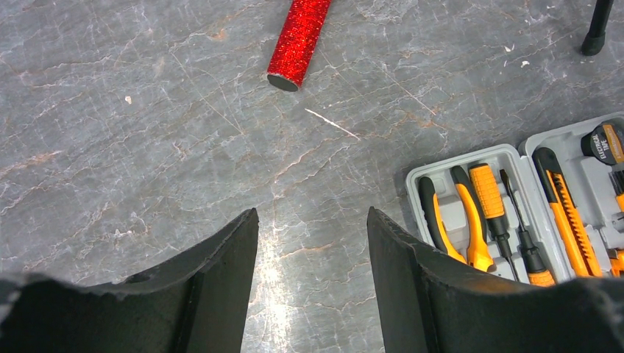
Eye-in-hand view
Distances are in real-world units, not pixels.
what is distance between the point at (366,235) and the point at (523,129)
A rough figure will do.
~21 cm
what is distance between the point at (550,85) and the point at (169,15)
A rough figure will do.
~44 cm
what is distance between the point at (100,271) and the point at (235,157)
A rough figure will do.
~19 cm
